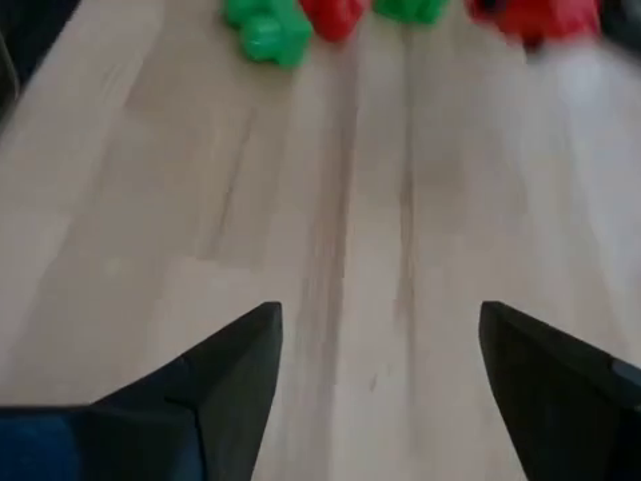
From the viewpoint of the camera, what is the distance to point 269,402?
3.78 inches

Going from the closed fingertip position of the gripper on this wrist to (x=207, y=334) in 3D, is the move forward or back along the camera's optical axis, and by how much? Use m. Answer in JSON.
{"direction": "forward", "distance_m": 0.104}

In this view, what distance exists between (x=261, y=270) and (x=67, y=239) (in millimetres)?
93

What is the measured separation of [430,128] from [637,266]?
22.4cm

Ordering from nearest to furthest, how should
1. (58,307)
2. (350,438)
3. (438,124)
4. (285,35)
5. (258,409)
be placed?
1. (258,409)
2. (58,307)
3. (350,438)
4. (285,35)
5. (438,124)

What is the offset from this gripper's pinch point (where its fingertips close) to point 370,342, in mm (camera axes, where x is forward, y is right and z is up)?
(134, 13, -38)

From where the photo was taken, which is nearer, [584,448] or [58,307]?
[584,448]

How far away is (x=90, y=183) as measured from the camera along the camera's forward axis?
0.734 ft

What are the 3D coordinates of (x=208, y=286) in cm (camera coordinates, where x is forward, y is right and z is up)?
(22.3, -5.6, -2.3)

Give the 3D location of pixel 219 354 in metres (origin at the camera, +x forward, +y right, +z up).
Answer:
(0.075, -0.017, -0.020)

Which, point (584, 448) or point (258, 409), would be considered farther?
point (258, 409)

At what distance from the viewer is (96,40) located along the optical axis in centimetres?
26.3

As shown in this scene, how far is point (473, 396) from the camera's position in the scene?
0.822 feet

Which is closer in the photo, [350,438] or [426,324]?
[350,438]

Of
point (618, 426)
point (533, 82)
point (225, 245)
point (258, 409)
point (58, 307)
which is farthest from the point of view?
point (533, 82)

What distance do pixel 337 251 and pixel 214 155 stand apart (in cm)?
9.2

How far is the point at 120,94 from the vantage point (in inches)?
9.95

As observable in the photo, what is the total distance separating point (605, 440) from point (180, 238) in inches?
8.09

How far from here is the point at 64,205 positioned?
0.705 feet

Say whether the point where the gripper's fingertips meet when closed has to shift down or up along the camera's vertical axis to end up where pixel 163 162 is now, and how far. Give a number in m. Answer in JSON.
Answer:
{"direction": "up", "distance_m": 0.062}

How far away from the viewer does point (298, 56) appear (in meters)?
0.306

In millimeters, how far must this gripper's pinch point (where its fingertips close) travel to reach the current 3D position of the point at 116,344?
140

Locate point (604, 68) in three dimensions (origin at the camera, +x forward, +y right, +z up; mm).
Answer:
(531, 359, 217)

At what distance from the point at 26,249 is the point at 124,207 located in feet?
0.152

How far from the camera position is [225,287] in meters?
0.226

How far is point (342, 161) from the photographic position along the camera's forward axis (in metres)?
0.294

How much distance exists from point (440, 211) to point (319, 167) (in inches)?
3.64
